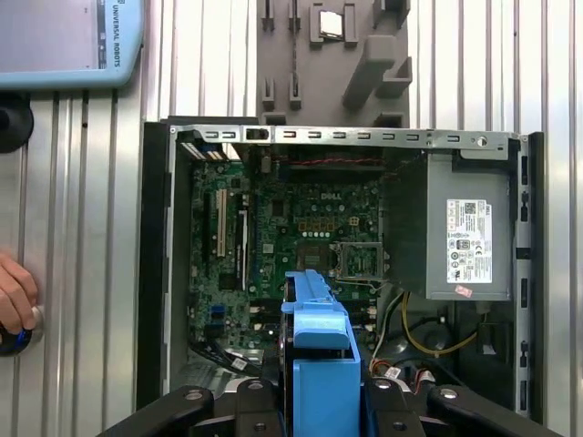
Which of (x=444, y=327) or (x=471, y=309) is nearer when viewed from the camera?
(x=471, y=309)

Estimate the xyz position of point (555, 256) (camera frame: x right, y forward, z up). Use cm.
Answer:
(37.0, 49.7, -4.7)

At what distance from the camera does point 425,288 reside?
1.091 ft

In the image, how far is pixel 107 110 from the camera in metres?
0.493

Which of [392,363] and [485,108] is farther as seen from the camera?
[485,108]

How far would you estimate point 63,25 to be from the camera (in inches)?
18.22

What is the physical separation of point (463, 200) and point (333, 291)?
0.203 metres

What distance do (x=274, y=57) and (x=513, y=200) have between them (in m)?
0.344

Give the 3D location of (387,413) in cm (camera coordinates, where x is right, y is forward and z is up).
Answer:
(2.7, 9.8, -5.2)

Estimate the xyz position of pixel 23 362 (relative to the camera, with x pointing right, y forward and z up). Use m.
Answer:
(-0.357, 0.480, -0.188)

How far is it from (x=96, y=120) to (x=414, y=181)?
16.68 inches

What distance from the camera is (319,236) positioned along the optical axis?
0.471 meters

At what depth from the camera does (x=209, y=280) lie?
46.7 centimetres

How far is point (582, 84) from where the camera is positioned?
506 mm

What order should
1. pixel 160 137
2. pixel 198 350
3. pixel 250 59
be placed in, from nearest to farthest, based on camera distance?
1. pixel 160 137
2. pixel 198 350
3. pixel 250 59

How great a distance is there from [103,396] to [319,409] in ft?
1.576

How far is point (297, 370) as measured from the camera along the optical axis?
0.117 meters

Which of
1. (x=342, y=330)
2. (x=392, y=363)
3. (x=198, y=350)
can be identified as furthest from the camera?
(x=392, y=363)

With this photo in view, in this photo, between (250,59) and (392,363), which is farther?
(250,59)

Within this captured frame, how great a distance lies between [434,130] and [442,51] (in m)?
0.256

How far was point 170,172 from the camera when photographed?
32.0 cm

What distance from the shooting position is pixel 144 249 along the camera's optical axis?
0.312 meters
